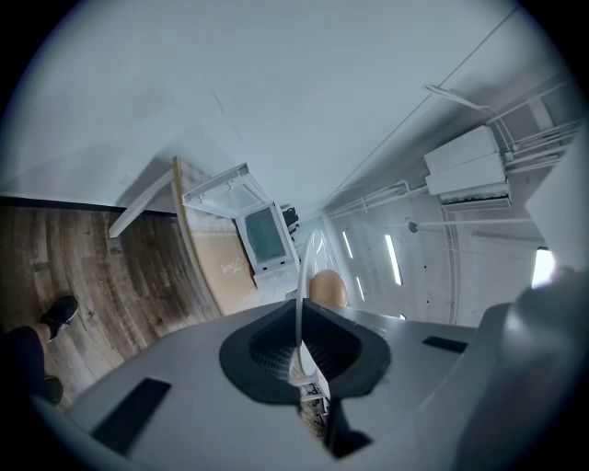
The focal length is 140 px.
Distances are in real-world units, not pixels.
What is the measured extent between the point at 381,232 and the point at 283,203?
346.0 centimetres

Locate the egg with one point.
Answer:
(326, 288)

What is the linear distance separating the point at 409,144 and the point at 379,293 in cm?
609.8

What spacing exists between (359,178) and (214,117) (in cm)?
256.9

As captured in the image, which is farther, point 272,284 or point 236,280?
point 272,284

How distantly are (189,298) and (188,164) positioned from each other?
1095 mm

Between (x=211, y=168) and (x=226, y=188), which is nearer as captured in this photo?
(x=226, y=188)

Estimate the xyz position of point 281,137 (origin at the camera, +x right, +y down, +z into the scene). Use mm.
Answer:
(-85, -533, 676)

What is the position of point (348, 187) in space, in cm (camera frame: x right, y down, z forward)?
(114.7, -102.9, 288.3)

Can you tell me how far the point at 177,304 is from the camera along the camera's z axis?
80.5 centimetres

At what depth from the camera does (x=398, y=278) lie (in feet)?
8.387

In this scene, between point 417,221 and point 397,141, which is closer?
point 397,141

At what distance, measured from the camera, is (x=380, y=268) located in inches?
189.84

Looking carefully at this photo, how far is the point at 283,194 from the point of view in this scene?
1875 mm

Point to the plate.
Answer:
(301, 295)

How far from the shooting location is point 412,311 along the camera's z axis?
313.8 centimetres

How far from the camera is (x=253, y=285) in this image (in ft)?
2.275

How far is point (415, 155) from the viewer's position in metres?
1.567

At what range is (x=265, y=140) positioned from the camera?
655 mm
